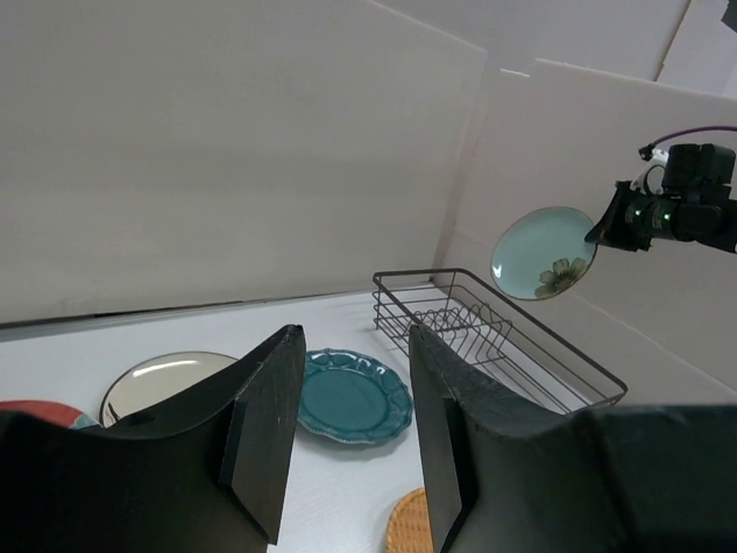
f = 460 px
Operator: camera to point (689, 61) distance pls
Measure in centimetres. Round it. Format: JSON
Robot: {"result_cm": 134}
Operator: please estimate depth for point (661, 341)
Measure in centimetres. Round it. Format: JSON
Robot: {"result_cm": 78}
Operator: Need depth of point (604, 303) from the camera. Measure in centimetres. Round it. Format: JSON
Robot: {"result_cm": 86}
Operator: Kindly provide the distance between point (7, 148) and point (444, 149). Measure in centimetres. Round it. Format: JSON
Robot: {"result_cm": 77}
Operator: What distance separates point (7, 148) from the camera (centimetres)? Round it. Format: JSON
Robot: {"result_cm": 57}
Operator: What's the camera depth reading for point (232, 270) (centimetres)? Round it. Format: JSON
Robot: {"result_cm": 84}
